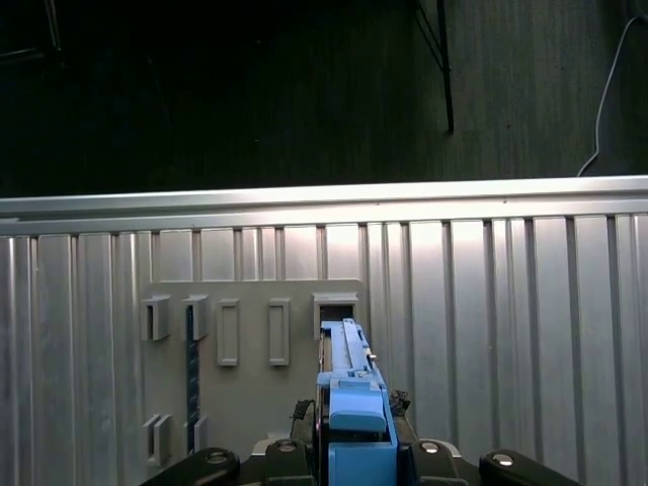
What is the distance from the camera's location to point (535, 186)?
37.9cm

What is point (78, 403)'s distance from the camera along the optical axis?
37.9cm

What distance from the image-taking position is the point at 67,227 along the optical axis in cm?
38.0

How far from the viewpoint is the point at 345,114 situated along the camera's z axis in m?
1.199

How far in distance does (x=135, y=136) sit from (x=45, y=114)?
290 millimetres

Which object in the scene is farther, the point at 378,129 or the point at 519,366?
the point at 378,129

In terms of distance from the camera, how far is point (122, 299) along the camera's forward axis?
1.248 ft

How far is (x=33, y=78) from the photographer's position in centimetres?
122.1

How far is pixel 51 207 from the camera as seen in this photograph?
380 mm

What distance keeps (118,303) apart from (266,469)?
337mm

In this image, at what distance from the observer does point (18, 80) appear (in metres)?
1.222

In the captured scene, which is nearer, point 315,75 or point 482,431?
point 482,431

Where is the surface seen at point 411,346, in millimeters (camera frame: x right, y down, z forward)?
(83, 94, 379)

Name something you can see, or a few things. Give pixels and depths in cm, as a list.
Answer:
- grey slotted plate [248, 406]: 36.8 cm

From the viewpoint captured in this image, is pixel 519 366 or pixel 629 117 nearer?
pixel 519 366

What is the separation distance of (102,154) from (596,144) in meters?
1.496

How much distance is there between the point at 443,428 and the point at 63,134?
134.1 centimetres

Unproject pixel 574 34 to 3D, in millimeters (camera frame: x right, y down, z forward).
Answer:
(759, -644, 1200)
